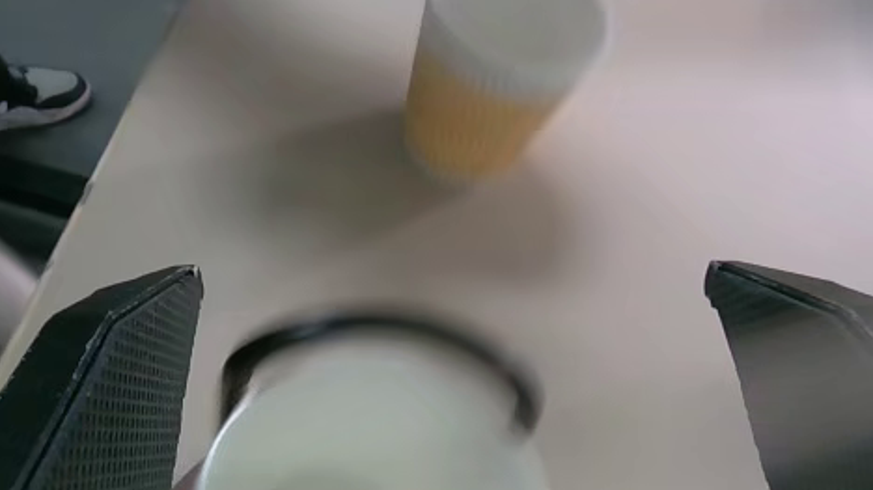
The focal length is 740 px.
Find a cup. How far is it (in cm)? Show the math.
Position in the image: (513, 28)
Edges: (426, 13), (555, 111)
Apparent span = sqrt((555 - 426)**2 + (111 - 13)**2) = 162 px
True span ~ 6.2 cm
Distance from the camera = focal length * true span / apparent span = 740 * 6.2 / 162 = 28.3 cm
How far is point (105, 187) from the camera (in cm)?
28.9
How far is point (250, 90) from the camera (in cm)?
32.9
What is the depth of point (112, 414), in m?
0.071
